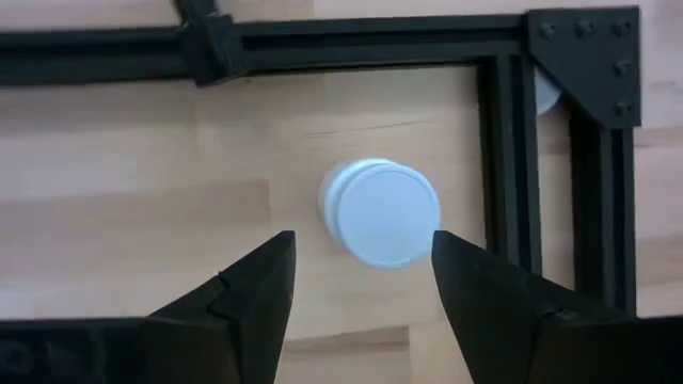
The image puts point [415, 53] at a depth of 165 millimeters.
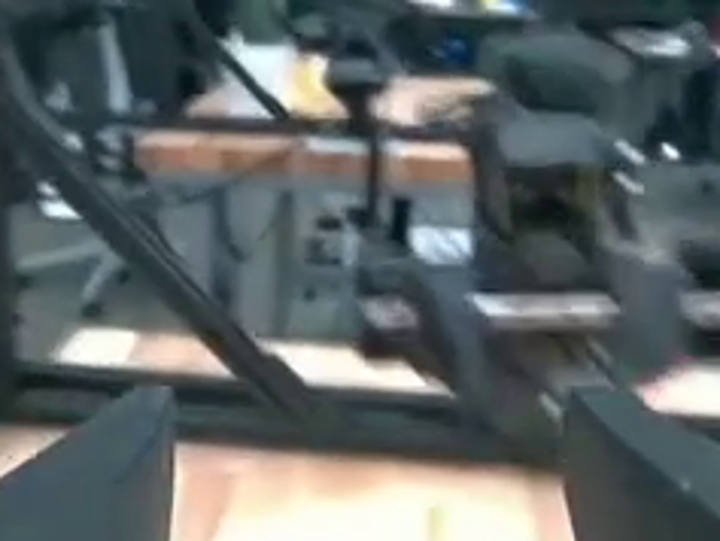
The image puts point [435, 448] at a depth of 653 millimeters.
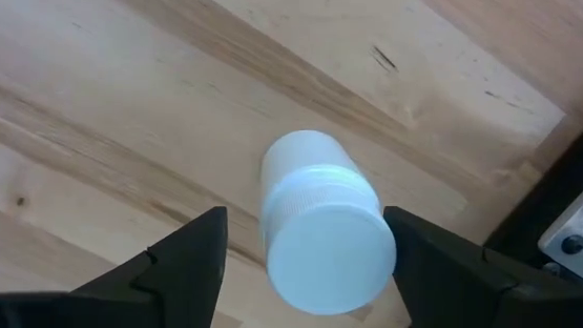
The image puts point [227, 199] at a depth of 156 millimeters.
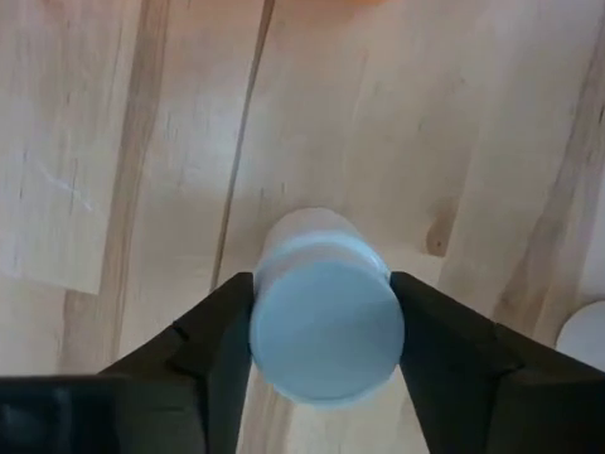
The image puts point [310, 174] at a depth of 155 millimeters.
